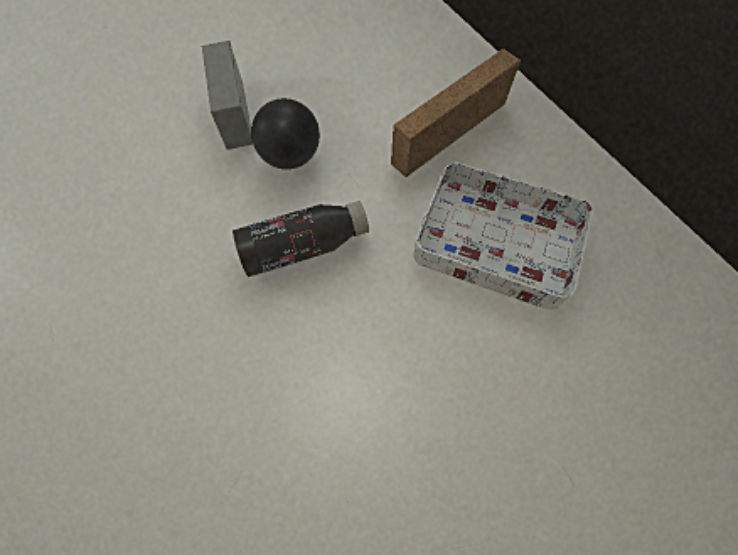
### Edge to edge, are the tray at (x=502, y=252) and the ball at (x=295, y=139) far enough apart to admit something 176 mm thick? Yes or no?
No.

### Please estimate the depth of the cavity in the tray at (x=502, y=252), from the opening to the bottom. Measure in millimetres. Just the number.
28

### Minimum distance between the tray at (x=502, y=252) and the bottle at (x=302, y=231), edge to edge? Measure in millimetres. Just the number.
43

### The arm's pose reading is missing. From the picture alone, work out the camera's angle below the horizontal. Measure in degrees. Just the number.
66

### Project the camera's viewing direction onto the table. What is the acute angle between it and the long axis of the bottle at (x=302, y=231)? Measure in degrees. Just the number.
71

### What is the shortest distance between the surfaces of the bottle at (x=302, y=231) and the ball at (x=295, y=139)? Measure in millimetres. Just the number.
53

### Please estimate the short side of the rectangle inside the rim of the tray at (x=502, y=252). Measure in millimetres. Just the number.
97

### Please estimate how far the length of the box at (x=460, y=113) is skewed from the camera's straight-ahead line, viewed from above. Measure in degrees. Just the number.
49

